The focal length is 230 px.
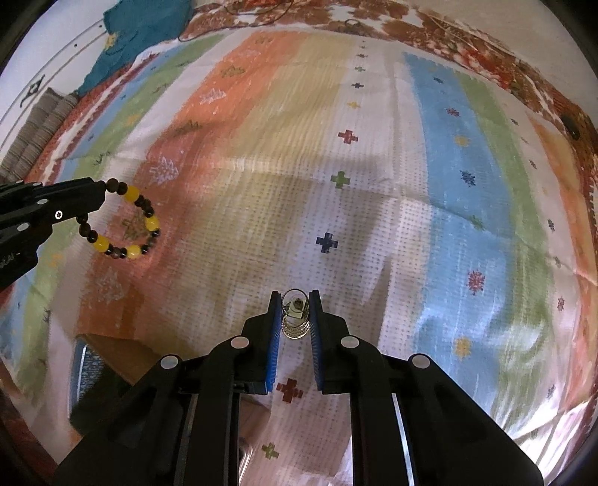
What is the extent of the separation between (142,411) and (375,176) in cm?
21.8

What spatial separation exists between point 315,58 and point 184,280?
363 millimetres

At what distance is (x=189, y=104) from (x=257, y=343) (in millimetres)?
319

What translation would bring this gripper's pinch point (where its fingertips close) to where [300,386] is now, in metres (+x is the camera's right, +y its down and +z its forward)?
(0.000, 0.064, 0.012)

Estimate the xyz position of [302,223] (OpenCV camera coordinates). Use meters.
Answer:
(0.003, -0.017, 0.181)

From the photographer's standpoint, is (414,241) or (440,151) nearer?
(414,241)

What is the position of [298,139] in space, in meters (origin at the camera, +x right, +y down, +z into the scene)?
(0.000, -0.104, 0.211)

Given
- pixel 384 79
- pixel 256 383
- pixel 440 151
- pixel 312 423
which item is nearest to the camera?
pixel 256 383

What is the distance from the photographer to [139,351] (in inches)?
5.61

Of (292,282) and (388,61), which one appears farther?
(388,61)

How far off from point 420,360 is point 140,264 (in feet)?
0.73

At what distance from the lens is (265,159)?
0.20 metres

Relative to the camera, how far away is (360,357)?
69 mm

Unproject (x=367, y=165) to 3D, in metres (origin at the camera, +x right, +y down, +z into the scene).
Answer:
(0.063, -0.073, 0.196)

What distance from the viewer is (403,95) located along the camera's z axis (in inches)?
9.42

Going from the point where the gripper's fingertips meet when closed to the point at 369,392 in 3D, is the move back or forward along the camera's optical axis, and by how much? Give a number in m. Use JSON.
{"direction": "back", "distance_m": 0.075}

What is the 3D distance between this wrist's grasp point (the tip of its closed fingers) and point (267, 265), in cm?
5.4

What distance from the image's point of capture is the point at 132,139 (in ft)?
0.77

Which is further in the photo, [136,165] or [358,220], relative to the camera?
[136,165]

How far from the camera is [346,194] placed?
0.613ft

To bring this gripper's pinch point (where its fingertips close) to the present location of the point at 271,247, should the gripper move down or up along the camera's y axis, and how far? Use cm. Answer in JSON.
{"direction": "up", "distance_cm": 3.5}

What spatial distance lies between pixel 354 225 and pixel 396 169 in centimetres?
7.4

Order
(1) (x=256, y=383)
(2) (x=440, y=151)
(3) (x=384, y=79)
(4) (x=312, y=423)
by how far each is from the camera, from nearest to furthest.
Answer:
1. (1) (x=256, y=383)
2. (4) (x=312, y=423)
3. (2) (x=440, y=151)
4. (3) (x=384, y=79)

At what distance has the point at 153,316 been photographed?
0.537 feet

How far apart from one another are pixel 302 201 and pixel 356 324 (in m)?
0.10

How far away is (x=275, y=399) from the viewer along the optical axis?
0.462 feet

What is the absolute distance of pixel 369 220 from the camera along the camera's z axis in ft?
0.58
